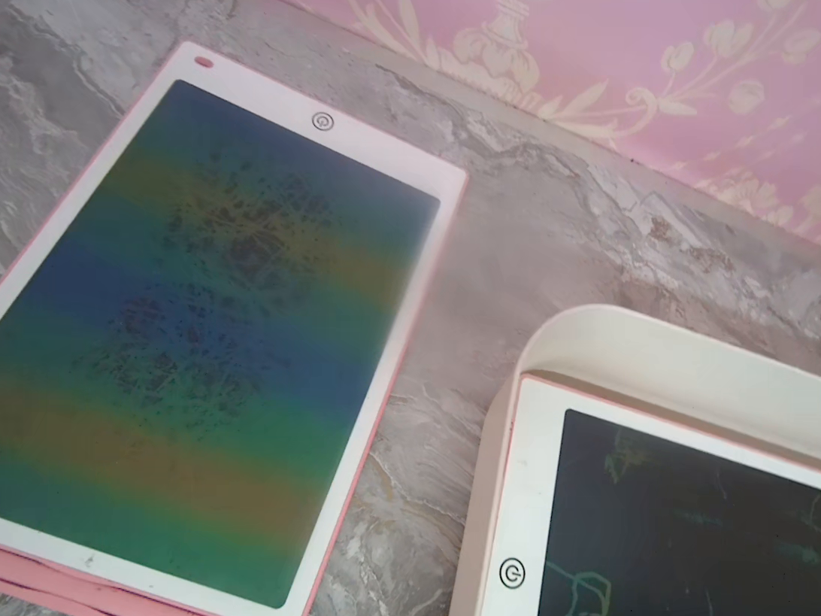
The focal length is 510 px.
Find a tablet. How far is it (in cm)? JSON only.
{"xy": [137, 427], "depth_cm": 23.5}
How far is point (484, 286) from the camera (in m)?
0.314
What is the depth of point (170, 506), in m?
0.229
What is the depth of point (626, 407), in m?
0.295
